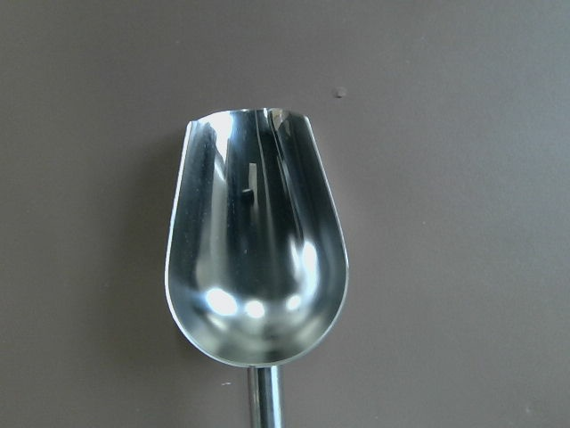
the surface at [485, 399] observed depth (m): 0.262
camera depth of the surface at [28, 351] (m): 0.264
sensor-to-surface at [380, 374] distance (m): 0.263
the surface at [168, 189] distance to camera (m): 0.261
